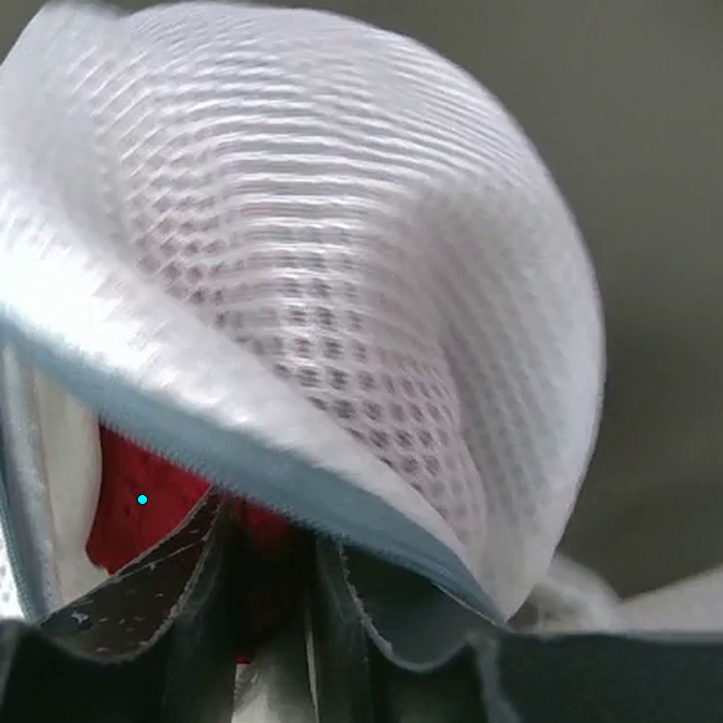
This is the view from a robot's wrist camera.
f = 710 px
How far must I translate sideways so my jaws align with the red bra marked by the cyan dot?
Left: 2.8 cm.
